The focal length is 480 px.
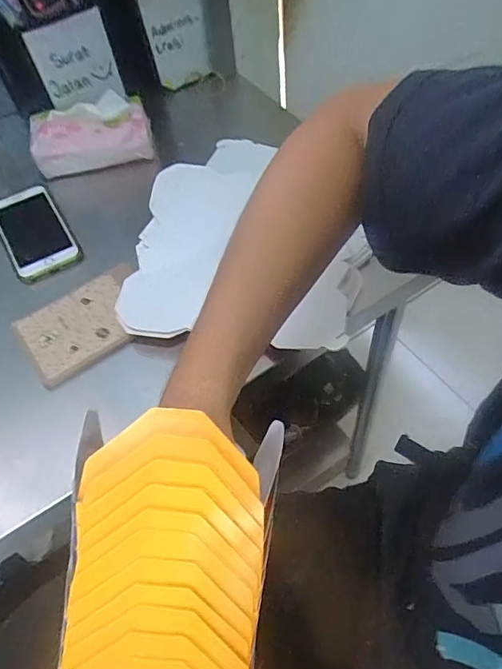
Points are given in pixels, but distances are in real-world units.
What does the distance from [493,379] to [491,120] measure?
1.326m

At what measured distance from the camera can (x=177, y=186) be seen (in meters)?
0.643

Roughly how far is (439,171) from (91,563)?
0.284 metres

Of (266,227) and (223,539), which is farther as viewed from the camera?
(266,227)

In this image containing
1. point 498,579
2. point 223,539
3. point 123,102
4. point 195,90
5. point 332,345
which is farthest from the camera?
point 195,90

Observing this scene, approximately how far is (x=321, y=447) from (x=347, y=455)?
67mm

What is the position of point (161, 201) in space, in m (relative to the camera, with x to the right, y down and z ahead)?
(-0.111, -0.161, 0.632)

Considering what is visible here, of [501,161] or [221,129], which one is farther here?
[221,129]

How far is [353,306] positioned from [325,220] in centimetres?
19.7

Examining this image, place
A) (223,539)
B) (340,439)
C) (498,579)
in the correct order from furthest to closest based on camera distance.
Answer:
1. (340,439)
2. (498,579)
3. (223,539)

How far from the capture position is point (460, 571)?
29.9 centimetres

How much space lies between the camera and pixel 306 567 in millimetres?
418

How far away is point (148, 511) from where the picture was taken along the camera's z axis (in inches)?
9.39

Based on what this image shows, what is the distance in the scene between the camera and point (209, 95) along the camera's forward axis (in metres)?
0.836

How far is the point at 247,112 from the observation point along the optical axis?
0.877 meters

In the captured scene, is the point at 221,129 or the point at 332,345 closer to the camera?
the point at 332,345

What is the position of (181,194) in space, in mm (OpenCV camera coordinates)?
(-86, -172, 636)

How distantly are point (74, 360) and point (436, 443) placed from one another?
1095 millimetres

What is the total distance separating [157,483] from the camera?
24.3cm

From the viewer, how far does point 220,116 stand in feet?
2.780

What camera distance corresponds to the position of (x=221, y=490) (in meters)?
0.245

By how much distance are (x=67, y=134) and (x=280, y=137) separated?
35.7 cm

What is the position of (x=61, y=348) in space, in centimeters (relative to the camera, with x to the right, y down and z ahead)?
(-20.5, 1.8, 53.9)
